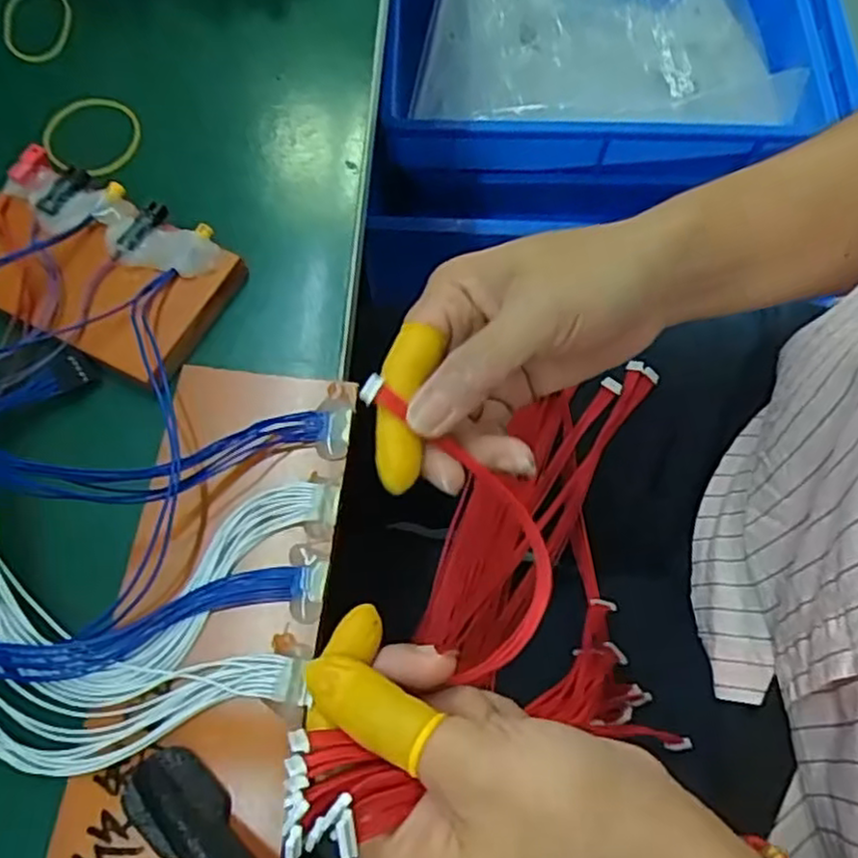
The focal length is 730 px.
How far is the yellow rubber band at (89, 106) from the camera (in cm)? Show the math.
Opposite edges: (40, 138), (142, 138)
True size ≈ 5.1 cm
Apparent size = 142 - 40 = 102 px
Depth = focal length · true size / apparent size = 730 · 5.1 / 102 = 36.5 cm
